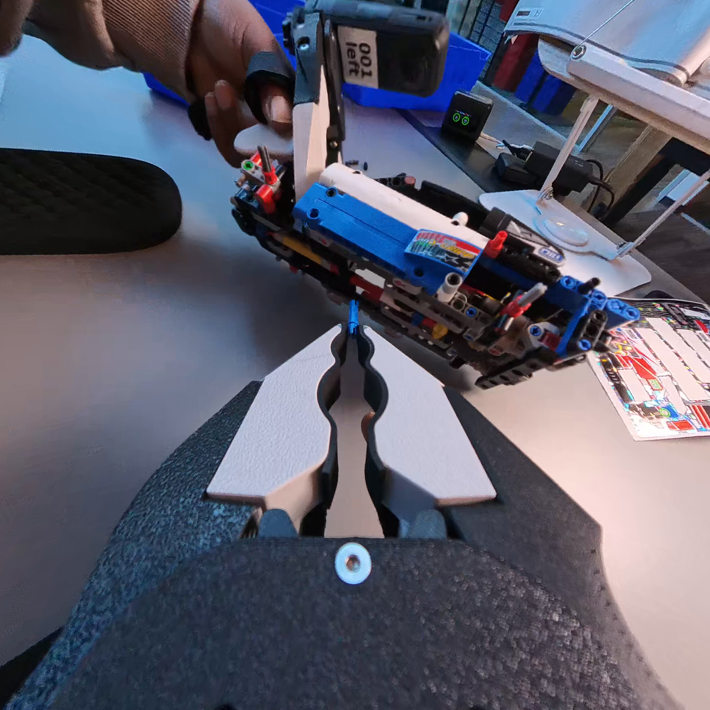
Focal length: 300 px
What depth does the camera see the spot at pixel (390, 413) at? Measure in mm. A rough figure will do.
Answer:
about 84 millimeters
If I'm looking through this camera, how far away is the blue pin seen at (352, 317)? Measure in mm. A rough figure will do.
Answer:
about 147 millimeters
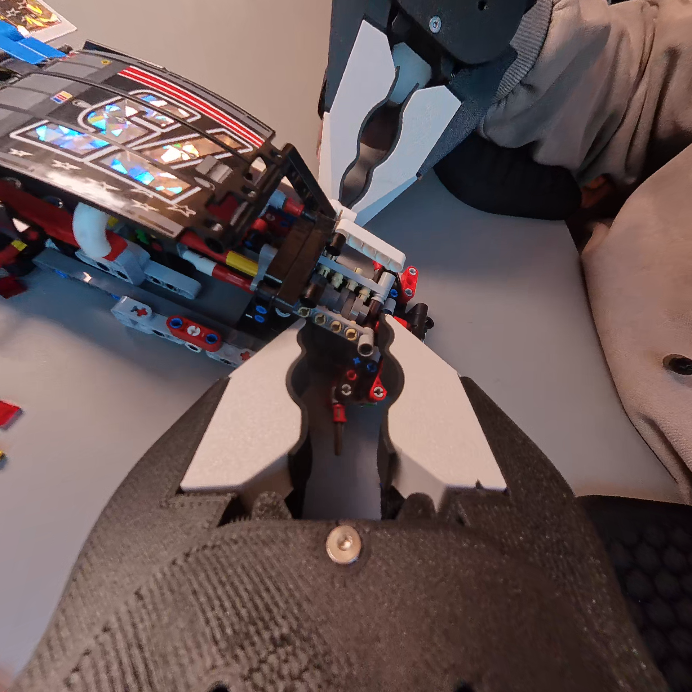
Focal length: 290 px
What depth does the camera see the spot at pixel (569, 380) at? Measure in mm. A rough figure will do.
Answer:
about 223 millimeters
If I'm looking through this camera, how far away is the beige sleeve seen at (599, 93)? Measure in mm. A rough figure will do.
Answer:
about 248 millimeters
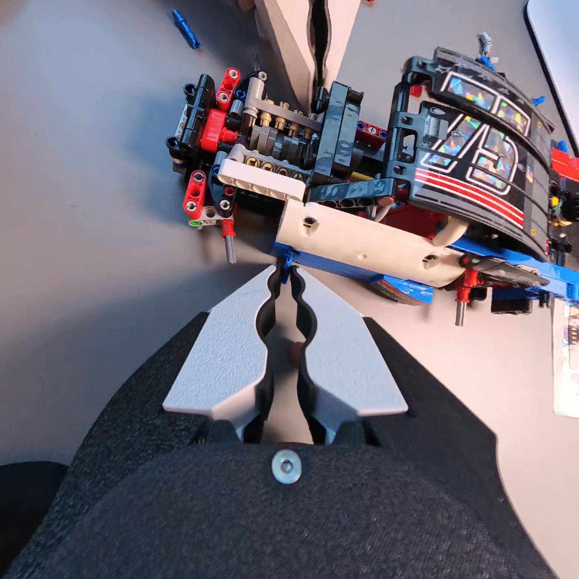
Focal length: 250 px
What depth does the camera see the loose blue pin seen at (186, 28) at? Measure in mm. A rough figure will do.
Answer:
about 159 millimeters
If I'm looking through this camera, how far away is the spot at pixel (106, 45)? Measure in mm. A rough figure will do.
Answer:
about 153 millimeters
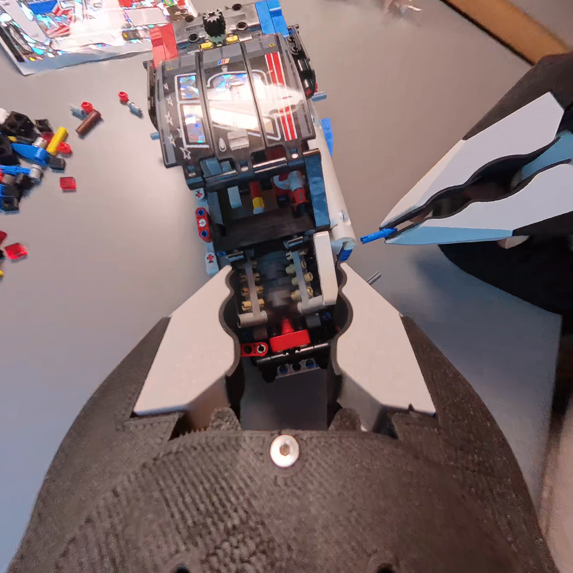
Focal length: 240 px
What depth does the camera see the pin seen at (373, 235) at? Measure in mm. A rough figure will do.
Answer:
about 158 millimeters
If I'm looking through this camera, how far away is the Lego car seen at (245, 149)? Measure in mm. A rough figure will do.
Answer:
about 112 millimeters
